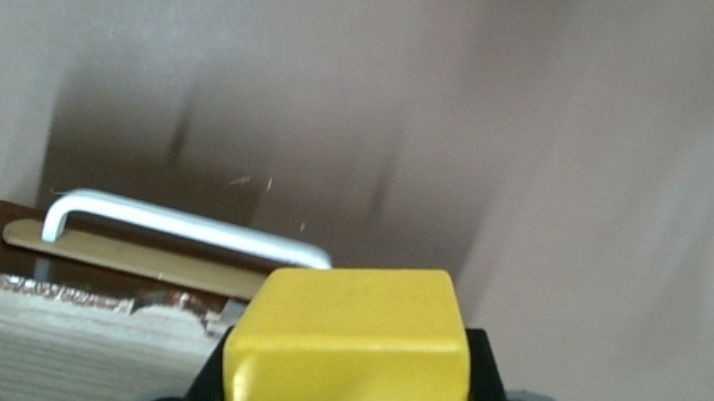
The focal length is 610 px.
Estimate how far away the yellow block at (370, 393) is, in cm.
13.0
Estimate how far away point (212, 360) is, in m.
0.136
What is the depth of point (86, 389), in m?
0.420
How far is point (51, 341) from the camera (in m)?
0.405
